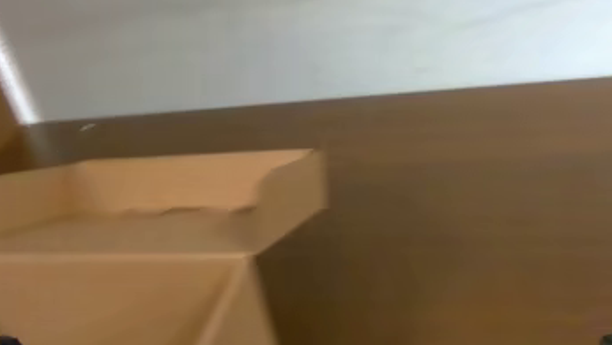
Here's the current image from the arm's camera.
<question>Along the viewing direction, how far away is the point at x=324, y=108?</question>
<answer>62.2 cm.</answer>
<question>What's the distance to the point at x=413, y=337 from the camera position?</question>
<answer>33.0 cm.</answer>
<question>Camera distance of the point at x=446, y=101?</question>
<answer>57.9 cm.</answer>
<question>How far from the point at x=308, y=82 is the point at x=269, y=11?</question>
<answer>8.7 cm.</answer>
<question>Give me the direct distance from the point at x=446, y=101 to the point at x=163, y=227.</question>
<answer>33.8 cm.</answer>
